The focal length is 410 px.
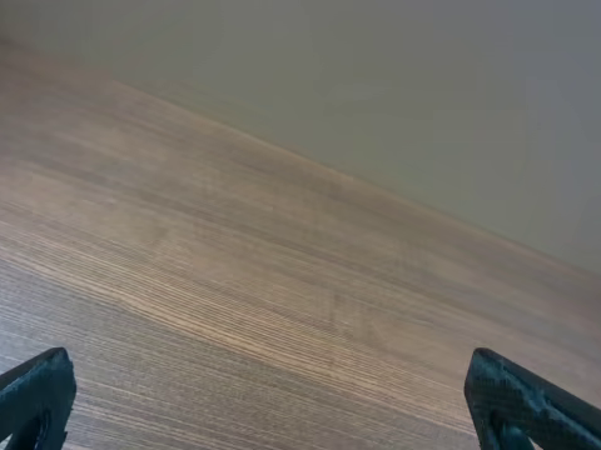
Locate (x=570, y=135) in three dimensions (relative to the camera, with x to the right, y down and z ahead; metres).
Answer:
(0.361, -0.120, 0.566)

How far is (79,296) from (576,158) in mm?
634

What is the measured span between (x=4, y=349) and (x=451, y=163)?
1.863 ft

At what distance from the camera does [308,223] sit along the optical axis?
0.466m

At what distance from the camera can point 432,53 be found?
52.3cm

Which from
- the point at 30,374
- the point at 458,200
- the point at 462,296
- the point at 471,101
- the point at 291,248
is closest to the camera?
the point at 30,374

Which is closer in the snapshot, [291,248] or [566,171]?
[291,248]

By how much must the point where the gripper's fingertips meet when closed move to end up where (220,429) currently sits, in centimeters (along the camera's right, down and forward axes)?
(-4.0, 8.7, 14.1)

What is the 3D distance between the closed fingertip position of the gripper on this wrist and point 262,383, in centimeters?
19.4

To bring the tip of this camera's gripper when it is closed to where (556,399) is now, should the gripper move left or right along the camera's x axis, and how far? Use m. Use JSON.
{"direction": "right", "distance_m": 0.051}

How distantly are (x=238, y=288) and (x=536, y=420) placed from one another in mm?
279

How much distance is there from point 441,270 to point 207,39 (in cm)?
42.4

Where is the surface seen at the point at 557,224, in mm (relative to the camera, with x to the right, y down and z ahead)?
(390, -1, 642)

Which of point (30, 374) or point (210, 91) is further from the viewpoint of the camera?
point (210, 91)

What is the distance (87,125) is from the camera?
44.2cm

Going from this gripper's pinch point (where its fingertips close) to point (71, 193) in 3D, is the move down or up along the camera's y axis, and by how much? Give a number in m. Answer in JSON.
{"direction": "up", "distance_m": 0.062}

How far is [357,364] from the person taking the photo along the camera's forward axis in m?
0.322

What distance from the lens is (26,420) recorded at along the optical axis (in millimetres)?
75

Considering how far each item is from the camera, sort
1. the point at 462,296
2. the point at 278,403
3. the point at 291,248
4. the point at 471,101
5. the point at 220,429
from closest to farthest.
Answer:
the point at 220,429
the point at 278,403
the point at 291,248
the point at 462,296
the point at 471,101

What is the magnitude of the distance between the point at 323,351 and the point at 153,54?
0.466 metres

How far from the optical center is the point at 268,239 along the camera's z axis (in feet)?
1.337

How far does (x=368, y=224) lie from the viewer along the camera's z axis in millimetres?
520

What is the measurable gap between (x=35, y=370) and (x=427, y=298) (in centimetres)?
41.0

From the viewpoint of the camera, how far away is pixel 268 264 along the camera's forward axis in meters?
0.376

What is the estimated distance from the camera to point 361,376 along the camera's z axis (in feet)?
1.028

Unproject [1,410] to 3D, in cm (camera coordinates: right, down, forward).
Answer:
(-5.2, 3.3, 6.7)

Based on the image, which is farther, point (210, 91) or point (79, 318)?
point (210, 91)
